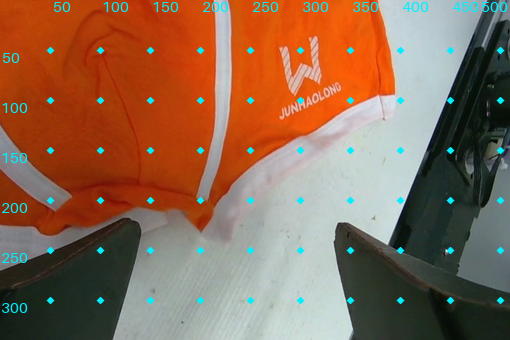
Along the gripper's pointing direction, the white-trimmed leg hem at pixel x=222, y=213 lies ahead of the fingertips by 3.2cm.
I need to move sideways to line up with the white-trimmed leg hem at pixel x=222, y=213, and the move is 0.9cm to the left.
